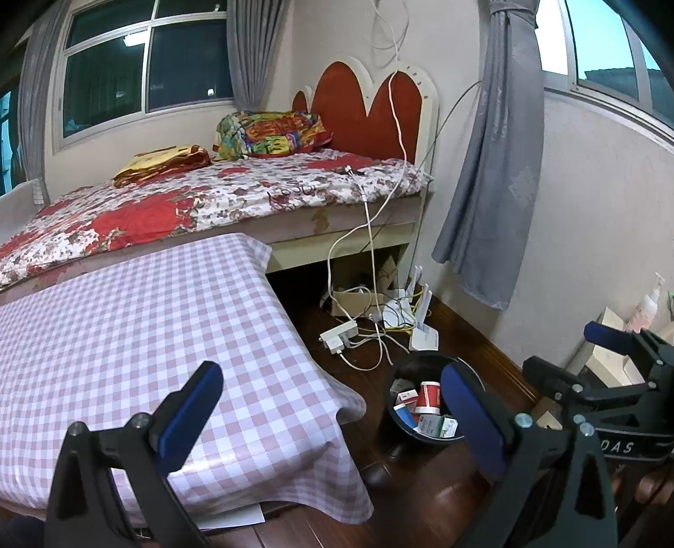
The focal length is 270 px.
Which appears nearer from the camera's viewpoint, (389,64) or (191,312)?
(191,312)

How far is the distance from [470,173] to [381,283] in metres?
0.567

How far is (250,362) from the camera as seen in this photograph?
0.292 m

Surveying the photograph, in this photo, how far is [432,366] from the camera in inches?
23.48

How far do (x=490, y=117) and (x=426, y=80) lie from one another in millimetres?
386

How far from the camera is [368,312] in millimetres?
999

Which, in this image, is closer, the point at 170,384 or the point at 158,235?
the point at 170,384

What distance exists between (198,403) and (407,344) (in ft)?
3.013

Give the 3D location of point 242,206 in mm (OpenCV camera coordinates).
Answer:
(-239, -174, 634)

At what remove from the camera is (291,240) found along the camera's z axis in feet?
2.506

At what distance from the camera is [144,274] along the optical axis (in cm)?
44.5

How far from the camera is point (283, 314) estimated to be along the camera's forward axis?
38.0 cm

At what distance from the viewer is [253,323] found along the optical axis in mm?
351

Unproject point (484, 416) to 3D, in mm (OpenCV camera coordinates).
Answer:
(51, 47, 71)

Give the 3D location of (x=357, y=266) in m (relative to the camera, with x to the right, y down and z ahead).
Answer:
(0.090, -0.035, 1.187)

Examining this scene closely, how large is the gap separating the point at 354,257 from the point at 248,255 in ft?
2.306

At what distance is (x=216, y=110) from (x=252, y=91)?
0.335 m

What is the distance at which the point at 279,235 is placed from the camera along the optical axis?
2.403ft

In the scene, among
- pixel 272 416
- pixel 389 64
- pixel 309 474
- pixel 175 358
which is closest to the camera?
pixel 272 416

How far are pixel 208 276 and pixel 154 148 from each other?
6.263ft

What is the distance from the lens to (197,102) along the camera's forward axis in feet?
5.275

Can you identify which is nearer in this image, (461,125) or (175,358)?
(175,358)

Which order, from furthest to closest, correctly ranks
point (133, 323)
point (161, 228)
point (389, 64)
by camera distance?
point (389, 64), point (161, 228), point (133, 323)
